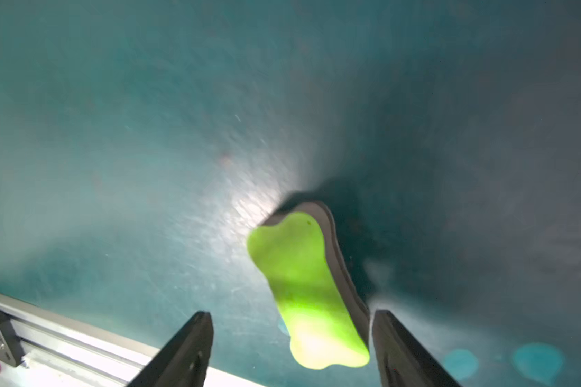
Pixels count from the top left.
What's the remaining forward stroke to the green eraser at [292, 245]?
roughly 0.6 inches

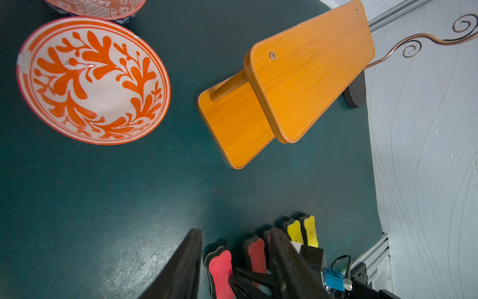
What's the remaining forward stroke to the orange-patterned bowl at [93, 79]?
roughly 5.4 inches

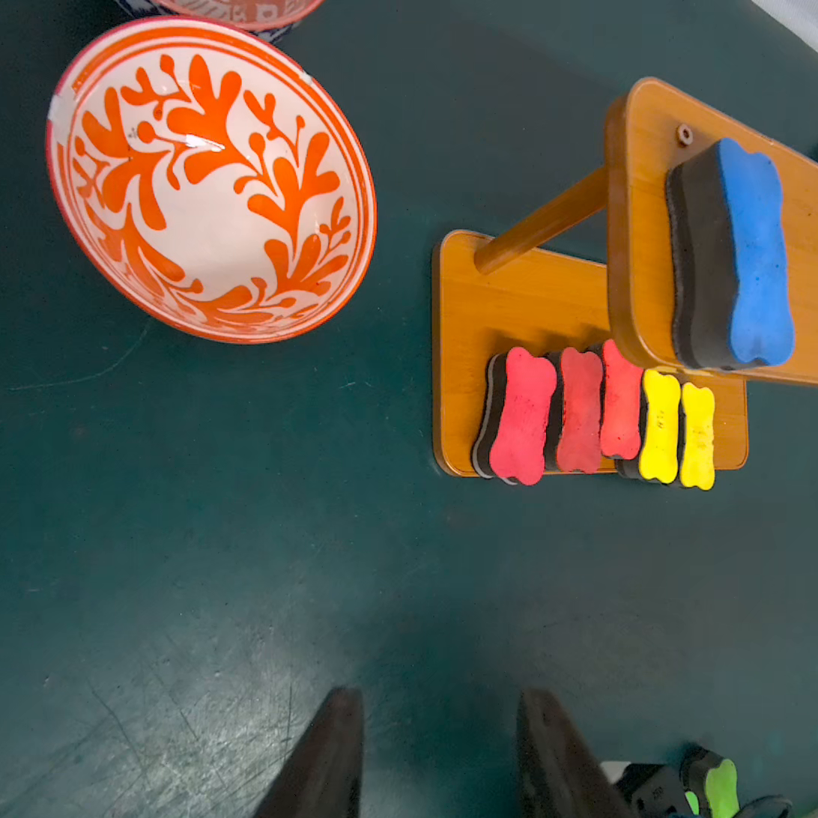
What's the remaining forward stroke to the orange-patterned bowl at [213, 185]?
roughly 7.3 inches

